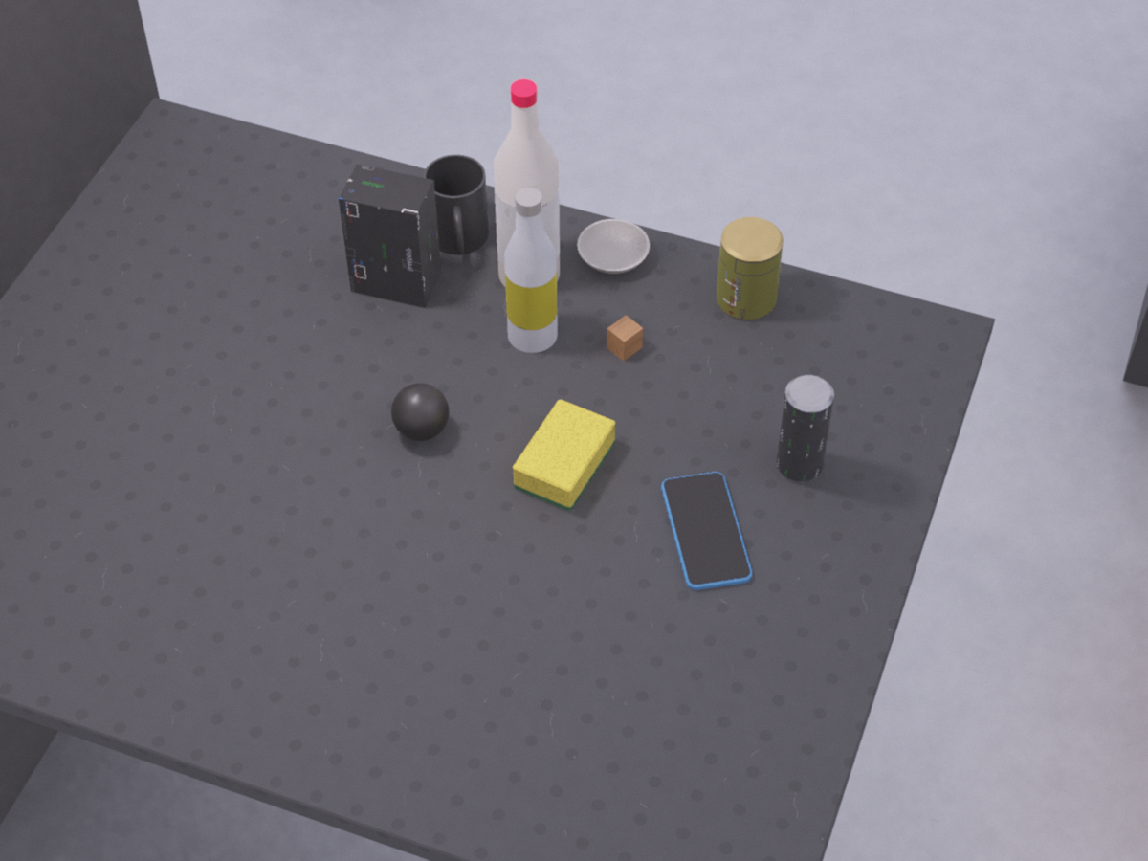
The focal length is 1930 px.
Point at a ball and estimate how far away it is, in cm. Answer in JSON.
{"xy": [420, 411], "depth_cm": 219.2}
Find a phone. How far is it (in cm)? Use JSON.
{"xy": [706, 531], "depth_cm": 214.9}
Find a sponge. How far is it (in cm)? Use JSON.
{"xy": [563, 454], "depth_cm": 217.7}
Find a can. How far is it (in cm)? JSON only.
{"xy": [805, 428], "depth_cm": 212.0}
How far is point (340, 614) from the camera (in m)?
2.091
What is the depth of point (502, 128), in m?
3.695
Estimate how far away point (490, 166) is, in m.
3.629
